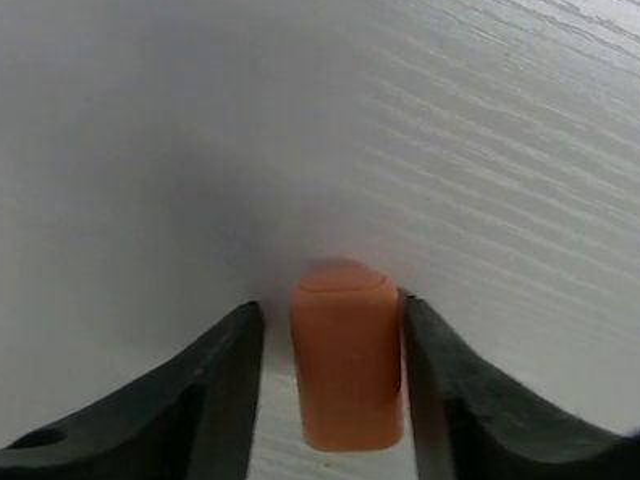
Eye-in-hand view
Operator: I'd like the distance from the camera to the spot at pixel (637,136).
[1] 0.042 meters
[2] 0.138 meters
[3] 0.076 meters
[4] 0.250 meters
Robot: [2] 0.138 meters
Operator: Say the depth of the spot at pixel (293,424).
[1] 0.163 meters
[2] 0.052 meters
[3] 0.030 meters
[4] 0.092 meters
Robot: [1] 0.163 meters
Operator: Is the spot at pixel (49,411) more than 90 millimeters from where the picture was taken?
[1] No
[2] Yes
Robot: [2] Yes
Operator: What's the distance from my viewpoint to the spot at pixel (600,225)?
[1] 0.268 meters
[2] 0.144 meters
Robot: [2] 0.144 meters
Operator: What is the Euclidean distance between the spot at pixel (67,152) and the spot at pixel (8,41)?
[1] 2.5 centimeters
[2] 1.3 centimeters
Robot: [1] 2.5 centimeters
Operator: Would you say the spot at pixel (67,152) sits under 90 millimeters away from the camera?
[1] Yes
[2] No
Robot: [2] No
